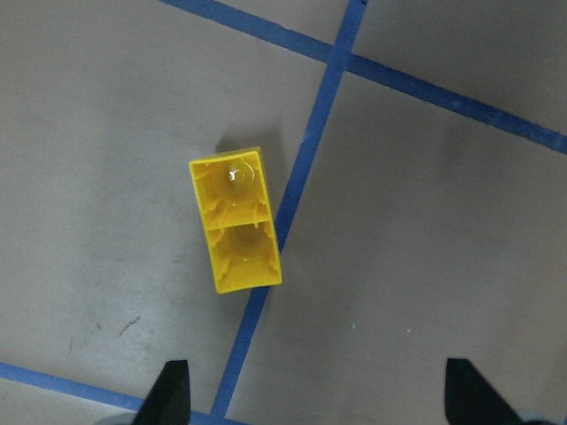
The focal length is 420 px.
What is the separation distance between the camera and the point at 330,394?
0.276m

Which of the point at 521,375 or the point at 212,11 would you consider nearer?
the point at 212,11

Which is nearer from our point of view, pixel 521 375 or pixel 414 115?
pixel 414 115

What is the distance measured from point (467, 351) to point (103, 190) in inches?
9.85

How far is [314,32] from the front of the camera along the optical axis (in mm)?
230

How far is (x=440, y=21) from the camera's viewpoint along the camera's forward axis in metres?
0.232

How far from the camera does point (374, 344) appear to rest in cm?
27.0

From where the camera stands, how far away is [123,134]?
0.235 metres

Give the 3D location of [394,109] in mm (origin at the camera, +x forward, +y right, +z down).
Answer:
(240, 63, -59)

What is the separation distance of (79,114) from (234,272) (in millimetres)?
124

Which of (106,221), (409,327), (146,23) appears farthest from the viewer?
(409,327)

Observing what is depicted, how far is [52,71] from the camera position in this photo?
22.6 centimetres

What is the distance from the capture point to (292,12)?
0.227 m

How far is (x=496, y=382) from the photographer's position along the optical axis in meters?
0.282

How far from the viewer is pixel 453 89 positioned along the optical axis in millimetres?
240

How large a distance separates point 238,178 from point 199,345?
111 millimetres

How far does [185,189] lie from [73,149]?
6.5 cm

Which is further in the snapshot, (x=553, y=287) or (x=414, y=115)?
(x=553, y=287)

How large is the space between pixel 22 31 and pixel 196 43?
91 mm

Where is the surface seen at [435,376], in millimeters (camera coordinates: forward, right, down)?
(278, 101, 110)

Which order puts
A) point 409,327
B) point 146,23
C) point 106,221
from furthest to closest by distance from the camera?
point 409,327
point 106,221
point 146,23

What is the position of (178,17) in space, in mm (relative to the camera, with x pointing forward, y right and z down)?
(224, -56, -104)

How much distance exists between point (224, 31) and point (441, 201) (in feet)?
0.522
